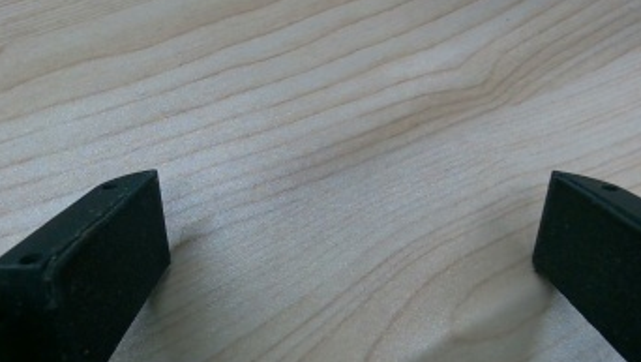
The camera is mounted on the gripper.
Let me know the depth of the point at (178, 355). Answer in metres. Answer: 0.087 metres
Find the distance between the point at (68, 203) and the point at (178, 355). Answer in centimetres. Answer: 4.9 centimetres
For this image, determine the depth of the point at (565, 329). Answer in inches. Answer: 3.6 inches
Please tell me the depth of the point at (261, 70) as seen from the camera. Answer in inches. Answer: 4.8 inches
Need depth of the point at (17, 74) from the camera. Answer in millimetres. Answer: 120 millimetres
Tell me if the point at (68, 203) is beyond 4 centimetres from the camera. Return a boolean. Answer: True
